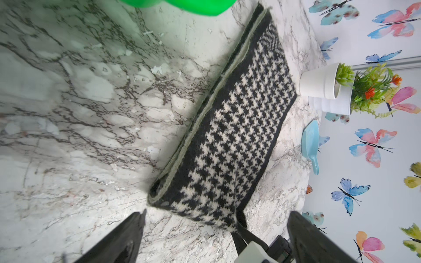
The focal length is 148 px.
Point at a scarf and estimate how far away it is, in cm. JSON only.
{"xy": [239, 128], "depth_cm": 25.4}
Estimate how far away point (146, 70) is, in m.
0.159
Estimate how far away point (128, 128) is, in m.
0.156
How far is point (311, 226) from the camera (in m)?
0.076
